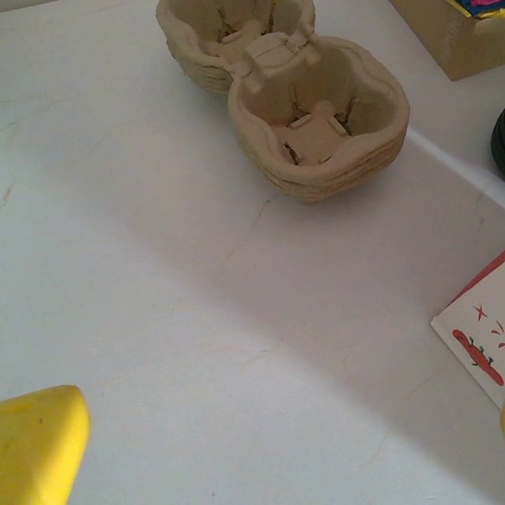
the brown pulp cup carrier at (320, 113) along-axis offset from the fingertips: 25.4 cm
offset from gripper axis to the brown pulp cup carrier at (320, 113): 2.2 cm to the right and 3.2 cm up
